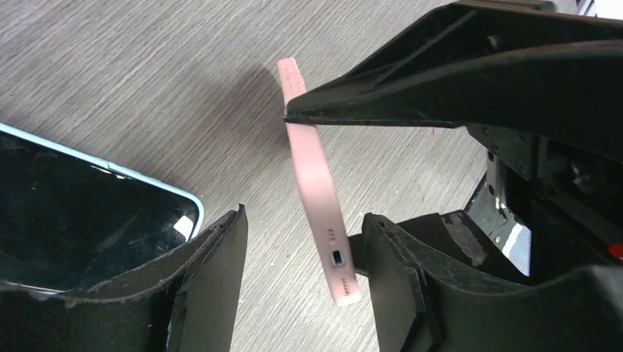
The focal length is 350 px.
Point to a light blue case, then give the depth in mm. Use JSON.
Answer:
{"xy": [71, 213], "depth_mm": 180}

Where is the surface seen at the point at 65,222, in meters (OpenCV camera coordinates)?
(-0.128, 0.024, 0.179)

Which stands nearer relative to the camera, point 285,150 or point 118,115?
point 118,115

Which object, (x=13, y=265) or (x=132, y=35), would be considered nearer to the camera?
(x=13, y=265)

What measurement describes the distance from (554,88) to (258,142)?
19.6cm

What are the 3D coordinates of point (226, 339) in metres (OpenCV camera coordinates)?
(-0.028, 0.054, 0.112)

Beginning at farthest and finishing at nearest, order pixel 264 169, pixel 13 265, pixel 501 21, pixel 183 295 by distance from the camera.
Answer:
pixel 264 169
pixel 13 265
pixel 501 21
pixel 183 295

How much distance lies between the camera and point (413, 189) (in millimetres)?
353

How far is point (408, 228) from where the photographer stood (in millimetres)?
183

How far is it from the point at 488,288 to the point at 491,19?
0.088m

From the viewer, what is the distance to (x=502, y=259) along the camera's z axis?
0.156 metres

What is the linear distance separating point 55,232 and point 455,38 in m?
0.207

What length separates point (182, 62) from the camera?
0.695 ft

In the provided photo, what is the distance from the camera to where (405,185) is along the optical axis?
1.131 ft

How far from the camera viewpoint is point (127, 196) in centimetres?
19.4

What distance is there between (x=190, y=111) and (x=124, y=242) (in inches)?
3.43

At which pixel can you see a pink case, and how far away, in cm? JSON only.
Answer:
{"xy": [317, 181], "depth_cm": 12.9}

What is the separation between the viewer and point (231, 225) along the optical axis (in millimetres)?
119

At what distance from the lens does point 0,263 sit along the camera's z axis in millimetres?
166
